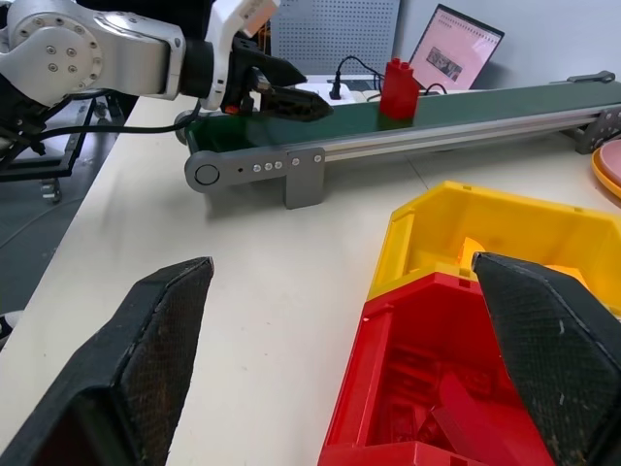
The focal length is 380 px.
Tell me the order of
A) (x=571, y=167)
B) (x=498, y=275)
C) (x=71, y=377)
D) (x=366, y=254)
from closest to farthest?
1. (x=71, y=377)
2. (x=498, y=275)
3. (x=366, y=254)
4. (x=571, y=167)

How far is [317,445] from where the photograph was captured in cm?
23.1

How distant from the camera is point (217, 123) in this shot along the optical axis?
15.91 inches

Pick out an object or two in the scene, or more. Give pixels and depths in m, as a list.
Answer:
- bin [427,389]: 0.241 m
- block [397,89]: 0.427 m

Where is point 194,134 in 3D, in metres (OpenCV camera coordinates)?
(-0.112, -0.099, 0.380)

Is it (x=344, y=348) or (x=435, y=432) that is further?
(x=344, y=348)

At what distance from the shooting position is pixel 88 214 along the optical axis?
392 millimetres

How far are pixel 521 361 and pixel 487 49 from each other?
0.969 m

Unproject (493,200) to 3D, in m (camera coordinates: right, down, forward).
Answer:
(0.154, -0.028, 0.314)

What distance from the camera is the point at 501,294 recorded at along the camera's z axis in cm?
8.8

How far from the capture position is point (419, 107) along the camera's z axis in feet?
1.549

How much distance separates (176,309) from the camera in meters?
0.076

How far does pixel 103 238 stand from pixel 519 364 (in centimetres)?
37.3

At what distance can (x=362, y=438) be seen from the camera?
0.609ft

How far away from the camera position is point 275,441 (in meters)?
0.232

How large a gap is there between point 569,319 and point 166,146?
522mm

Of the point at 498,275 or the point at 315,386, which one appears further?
the point at 315,386

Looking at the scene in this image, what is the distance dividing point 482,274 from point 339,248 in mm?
271
